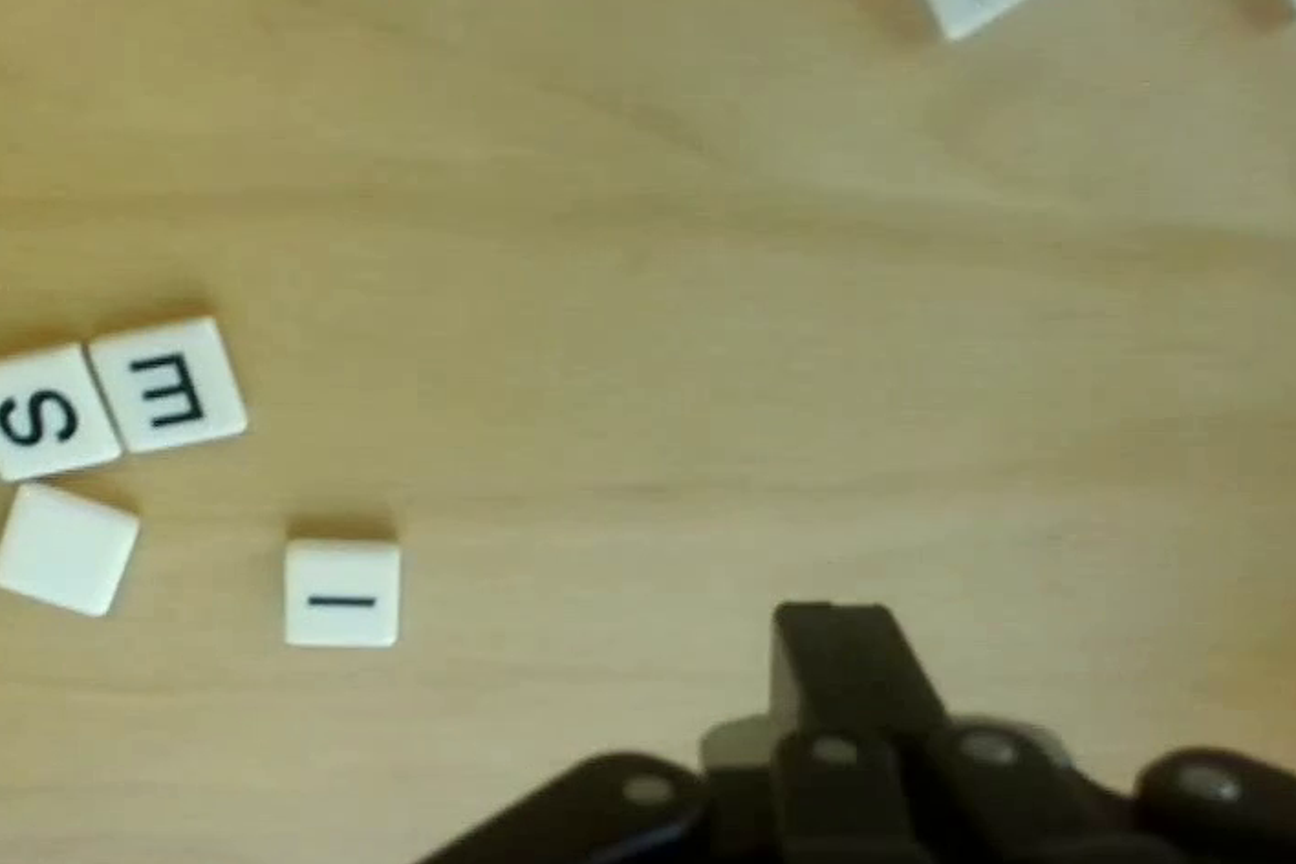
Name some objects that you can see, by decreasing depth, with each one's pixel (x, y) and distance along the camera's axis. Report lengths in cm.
- blank white tile: [337, 594], 22.6 cm
- blank white tile: [171, 385], 20.2 cm

